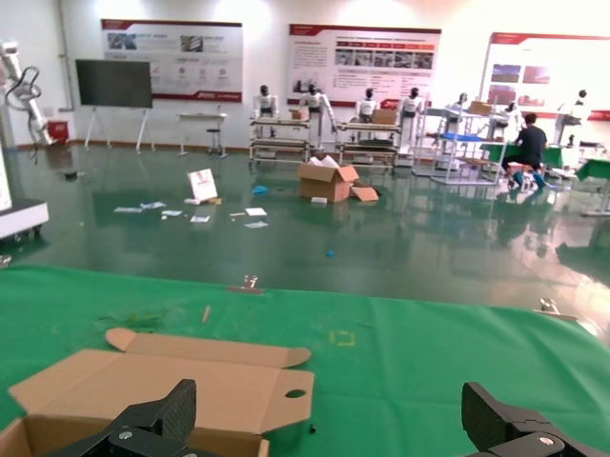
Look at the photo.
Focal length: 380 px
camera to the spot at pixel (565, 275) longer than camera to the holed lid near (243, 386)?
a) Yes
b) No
a)
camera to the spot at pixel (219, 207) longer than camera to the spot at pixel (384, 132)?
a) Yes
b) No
b)
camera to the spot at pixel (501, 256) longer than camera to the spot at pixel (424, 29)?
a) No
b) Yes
a)
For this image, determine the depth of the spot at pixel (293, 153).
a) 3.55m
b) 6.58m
b)
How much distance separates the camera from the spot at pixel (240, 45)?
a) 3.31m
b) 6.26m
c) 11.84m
b)
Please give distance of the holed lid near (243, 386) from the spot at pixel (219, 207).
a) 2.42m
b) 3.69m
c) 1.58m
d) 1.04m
b)
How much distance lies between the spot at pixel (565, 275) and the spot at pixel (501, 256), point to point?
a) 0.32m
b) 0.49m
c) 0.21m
b)
